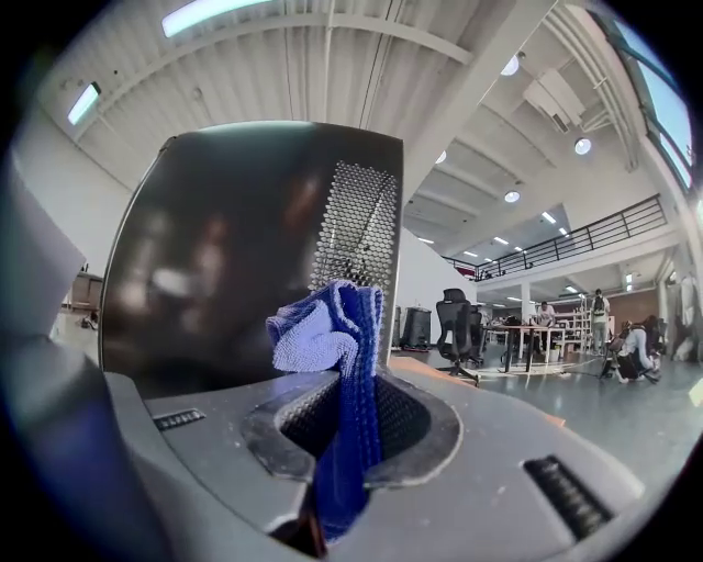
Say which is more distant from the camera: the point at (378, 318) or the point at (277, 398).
the point at (378, 318)

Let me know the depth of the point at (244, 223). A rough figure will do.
11 centimetres

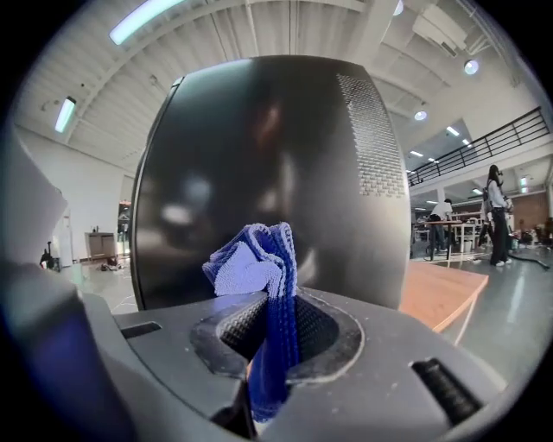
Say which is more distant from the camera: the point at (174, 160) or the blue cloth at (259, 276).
the point at (174, 160)

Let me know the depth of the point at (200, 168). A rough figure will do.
12 centimetres

